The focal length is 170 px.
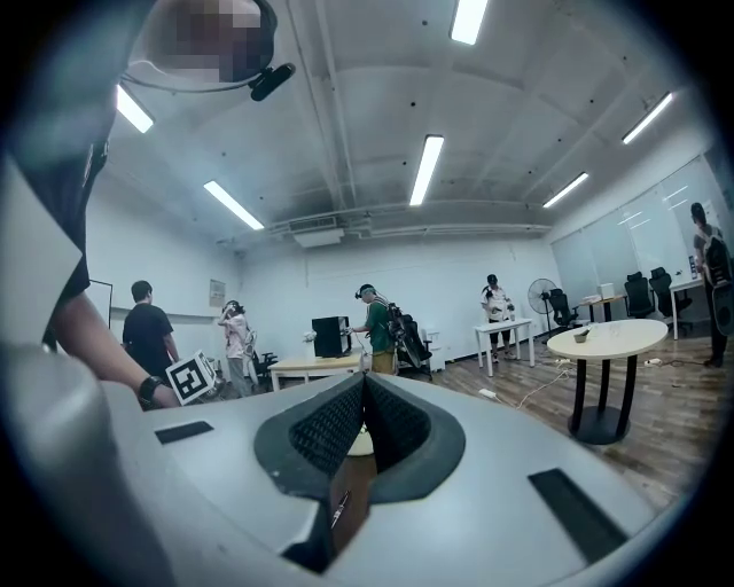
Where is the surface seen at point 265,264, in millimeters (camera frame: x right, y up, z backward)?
(-2412, 614, -3763)

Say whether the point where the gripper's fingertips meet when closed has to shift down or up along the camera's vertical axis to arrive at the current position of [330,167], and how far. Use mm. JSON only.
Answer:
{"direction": "up", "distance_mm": 1905}

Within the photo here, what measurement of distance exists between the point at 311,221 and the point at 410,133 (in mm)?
2213

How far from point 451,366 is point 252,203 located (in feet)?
16.10

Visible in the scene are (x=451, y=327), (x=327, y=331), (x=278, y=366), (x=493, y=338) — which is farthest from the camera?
(x=451, y=327)

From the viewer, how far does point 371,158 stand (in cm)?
244.1

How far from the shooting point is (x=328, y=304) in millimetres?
3535

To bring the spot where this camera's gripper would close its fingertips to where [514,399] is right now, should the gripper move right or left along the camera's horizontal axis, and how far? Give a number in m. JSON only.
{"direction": "right", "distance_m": 1.678}

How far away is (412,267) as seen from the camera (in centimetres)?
358.1

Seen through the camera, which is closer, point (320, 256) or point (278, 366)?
point (278, 366)

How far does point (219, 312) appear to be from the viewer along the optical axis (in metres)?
3.00

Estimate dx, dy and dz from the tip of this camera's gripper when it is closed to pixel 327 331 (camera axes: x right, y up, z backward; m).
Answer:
(-0.453, -0.438, -1.858)

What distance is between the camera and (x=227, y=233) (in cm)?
311.5

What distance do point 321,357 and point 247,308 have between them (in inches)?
112.25

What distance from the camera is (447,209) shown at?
3.71 meters

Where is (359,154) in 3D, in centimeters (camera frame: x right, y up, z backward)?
(-11.4, 214.9, -232.4)

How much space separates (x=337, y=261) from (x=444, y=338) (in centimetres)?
276.5

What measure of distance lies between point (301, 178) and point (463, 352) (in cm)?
450.7

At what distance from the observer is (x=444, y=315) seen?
11.085 feet

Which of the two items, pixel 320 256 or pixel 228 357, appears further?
pixel 320 256

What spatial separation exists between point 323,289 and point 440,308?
2478 mm

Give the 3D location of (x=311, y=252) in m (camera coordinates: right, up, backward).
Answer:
(-1.244, 0.837, -3.744)

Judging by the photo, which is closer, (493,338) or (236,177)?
(236,177)

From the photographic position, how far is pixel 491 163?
97.58 inches

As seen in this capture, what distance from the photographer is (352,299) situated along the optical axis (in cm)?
352.8

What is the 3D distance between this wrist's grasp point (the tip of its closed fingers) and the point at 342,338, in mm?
1981

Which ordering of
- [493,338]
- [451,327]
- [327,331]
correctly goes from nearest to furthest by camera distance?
1. [327,331]
2. [493,338]
3. [451,327]
